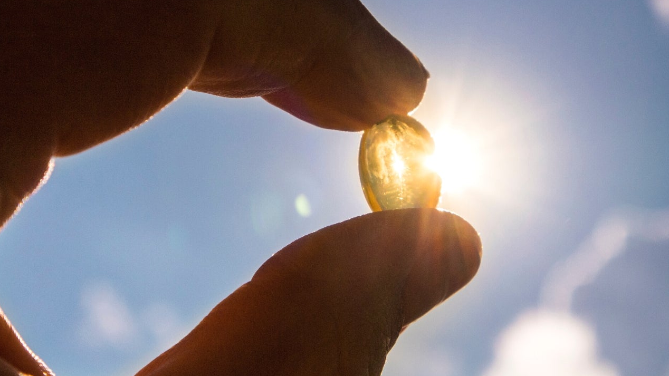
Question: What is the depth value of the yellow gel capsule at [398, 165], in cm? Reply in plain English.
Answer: The yellow gel capsule at [398, 165] appears at a camera distance of 9.3 centimetres.

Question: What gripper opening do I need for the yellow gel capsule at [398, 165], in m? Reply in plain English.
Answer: A gripper closing on the yellow gel capsule at [398, 165] needs an opening of about 0.011 metres.

